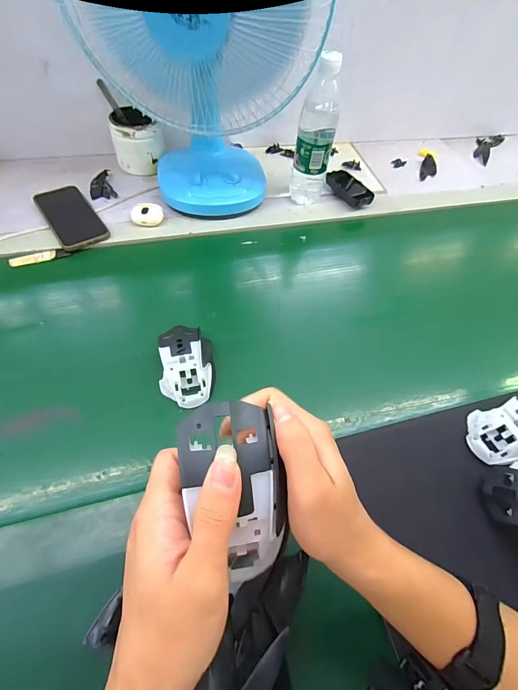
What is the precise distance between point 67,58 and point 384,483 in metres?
0.874

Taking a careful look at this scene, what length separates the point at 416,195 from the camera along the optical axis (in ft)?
2.411

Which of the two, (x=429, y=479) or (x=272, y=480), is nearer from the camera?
(x=272, y=480)

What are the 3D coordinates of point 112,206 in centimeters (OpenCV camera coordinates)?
(-26.7, -25.3, 61.9)

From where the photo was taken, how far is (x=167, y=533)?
7.02 inches

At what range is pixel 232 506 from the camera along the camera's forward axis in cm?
17.7

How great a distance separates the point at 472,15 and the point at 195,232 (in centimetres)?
80.7

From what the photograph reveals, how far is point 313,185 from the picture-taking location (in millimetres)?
674

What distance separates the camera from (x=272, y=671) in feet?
0.908

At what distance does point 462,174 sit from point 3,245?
0.944 m

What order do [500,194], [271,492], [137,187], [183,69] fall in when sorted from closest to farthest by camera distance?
[271,492] → [183,69] → [137,187] → [500,194]

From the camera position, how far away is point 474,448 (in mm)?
399

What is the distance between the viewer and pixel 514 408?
0.397 m

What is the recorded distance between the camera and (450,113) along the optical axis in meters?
0.913

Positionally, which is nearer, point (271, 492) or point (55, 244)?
point (271, 492)

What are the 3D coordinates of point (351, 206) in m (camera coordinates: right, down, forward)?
(0.179, -0.268, 0.656)

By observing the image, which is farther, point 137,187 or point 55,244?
point 137,187

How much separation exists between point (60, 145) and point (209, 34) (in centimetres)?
46.8

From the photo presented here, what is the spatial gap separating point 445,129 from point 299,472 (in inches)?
44.01

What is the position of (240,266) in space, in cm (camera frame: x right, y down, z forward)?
(-4.6, -19.8, 85.4)

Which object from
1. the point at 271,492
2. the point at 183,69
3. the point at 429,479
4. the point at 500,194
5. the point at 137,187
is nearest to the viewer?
the point at 271,492

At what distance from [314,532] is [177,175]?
1.984 feet

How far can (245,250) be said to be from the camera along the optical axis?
2.748 ft
